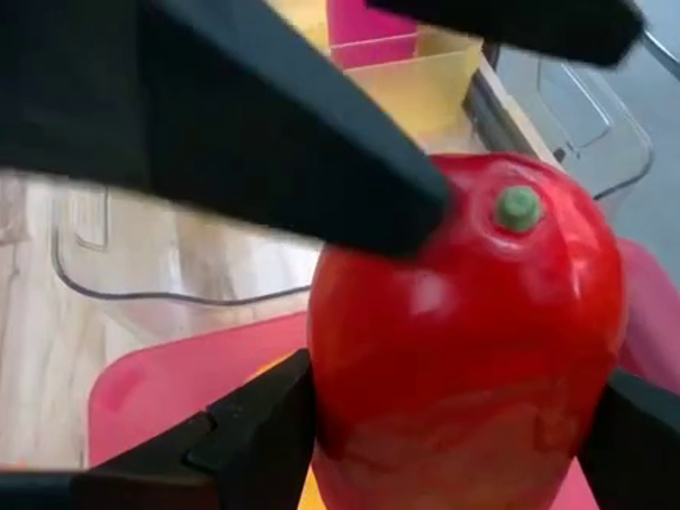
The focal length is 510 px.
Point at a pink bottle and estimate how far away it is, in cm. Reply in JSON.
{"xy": [373, 38], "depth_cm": 38.6}
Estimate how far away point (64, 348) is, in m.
0.279
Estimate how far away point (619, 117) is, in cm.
23.9
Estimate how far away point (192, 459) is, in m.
0.060
